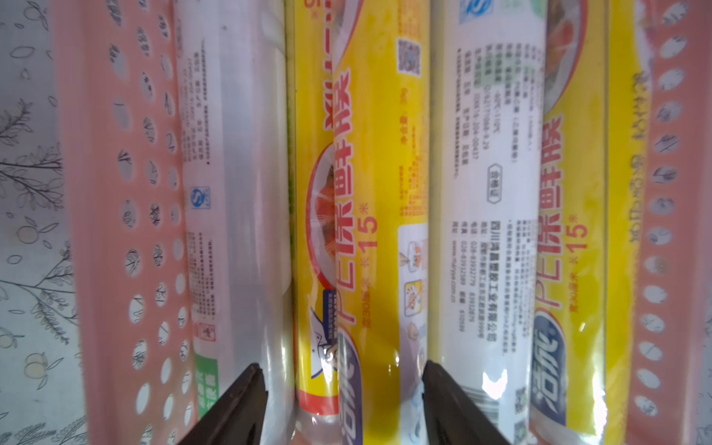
How much farther forward along the tool axis is the yellow roll near [358, 230] than the fingertips?
(a) 7.1 cm
(b) 2.1 cm
(c) 4.7 cm
(d) 3.1 cm
Answer: (b)
The yellow roll near [358, 230] relative to the end effector axis, up/down, as seen from the wrist camera?
(a) up 4.6 cm
(b) down 4.6 cm
Answer: (a)
